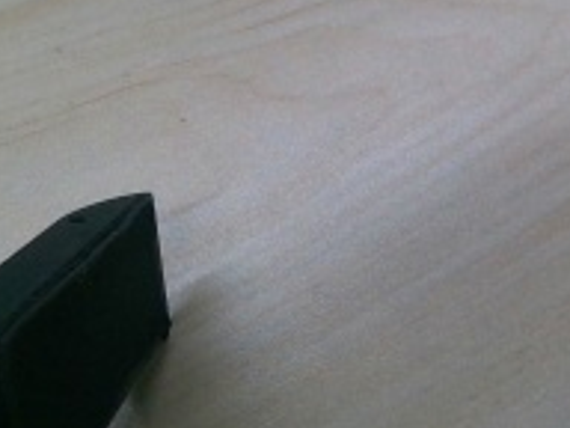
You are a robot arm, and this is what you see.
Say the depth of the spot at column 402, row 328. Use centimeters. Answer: Depth: 10.1 centimeters.
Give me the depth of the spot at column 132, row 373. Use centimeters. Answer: Roughly 8.5 centimeters from the viewpoint.
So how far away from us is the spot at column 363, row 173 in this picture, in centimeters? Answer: 11.3 centimeters.
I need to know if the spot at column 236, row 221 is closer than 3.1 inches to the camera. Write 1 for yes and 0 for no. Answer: 0
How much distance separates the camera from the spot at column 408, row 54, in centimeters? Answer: Maybe 12.2 centimeters.
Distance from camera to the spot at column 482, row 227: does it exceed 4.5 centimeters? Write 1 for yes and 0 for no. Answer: 1
